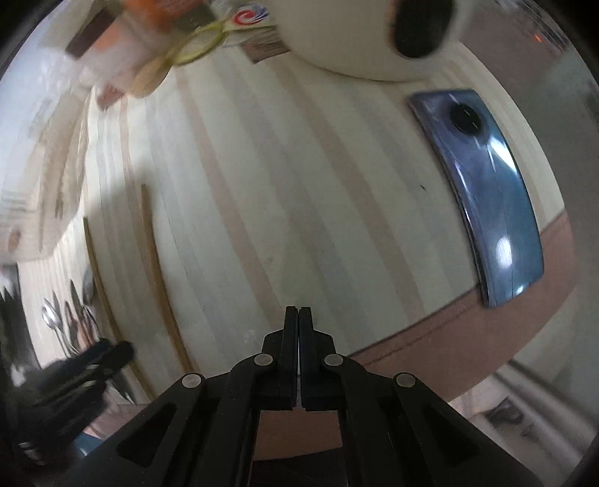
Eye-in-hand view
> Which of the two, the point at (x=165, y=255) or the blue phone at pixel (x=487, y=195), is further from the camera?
The point at (x=165, y=255).
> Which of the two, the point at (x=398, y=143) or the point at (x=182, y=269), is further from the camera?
The point at (x=182, y=269).
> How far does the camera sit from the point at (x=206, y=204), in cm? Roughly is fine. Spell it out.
Fourteen centimetres.
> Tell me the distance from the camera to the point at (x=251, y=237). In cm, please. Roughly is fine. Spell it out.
Thirteen centimetres.
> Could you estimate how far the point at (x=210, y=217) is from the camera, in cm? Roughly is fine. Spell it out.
Fourteen centimetres.
